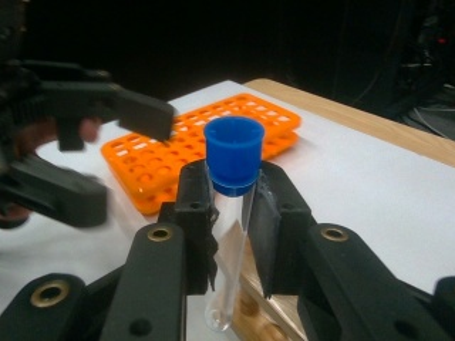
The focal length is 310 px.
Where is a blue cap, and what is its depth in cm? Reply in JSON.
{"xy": [233, 132], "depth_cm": 7.2}
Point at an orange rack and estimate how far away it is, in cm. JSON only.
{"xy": [145, 159], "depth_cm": 36.2}
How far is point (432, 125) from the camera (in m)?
1.595
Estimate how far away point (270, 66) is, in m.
1.674
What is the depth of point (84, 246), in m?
0.327
